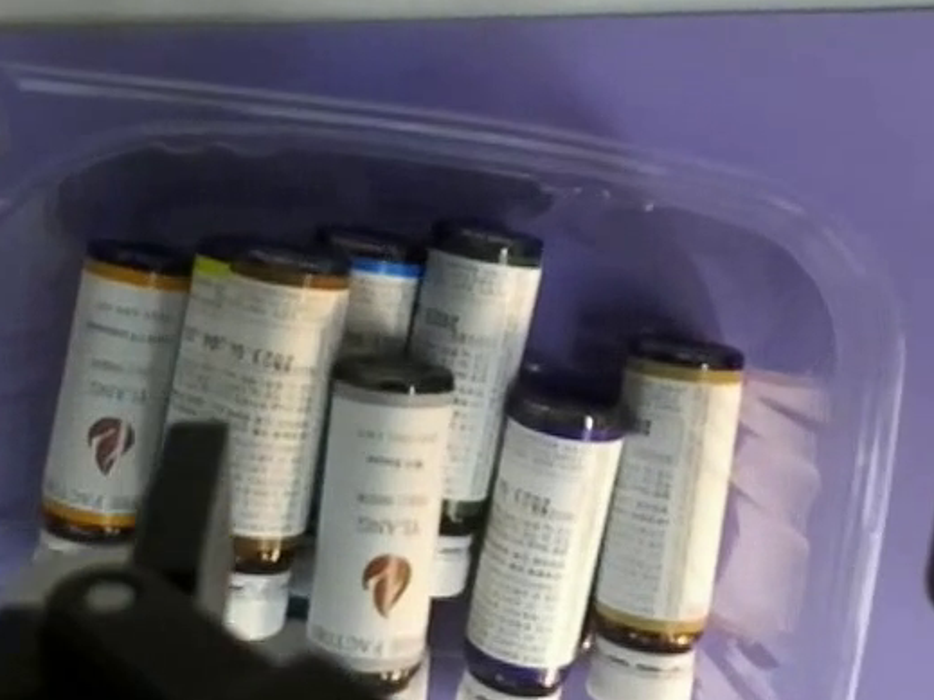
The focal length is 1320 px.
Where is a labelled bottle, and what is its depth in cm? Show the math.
Position in the image: (380, 519)
Edges: (318, 519), (438, 530)
Apparent size = sqrt((438 - 318)^2 + (530 - 519)^2) = 121 px
Real size ≈ 2.4 cm
Depth = focal length * real size / apparent size = 1320 * 2.4 / 121 = 26.2 cm
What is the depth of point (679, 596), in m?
0.27
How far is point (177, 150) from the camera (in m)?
0.29
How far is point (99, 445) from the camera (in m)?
0.28
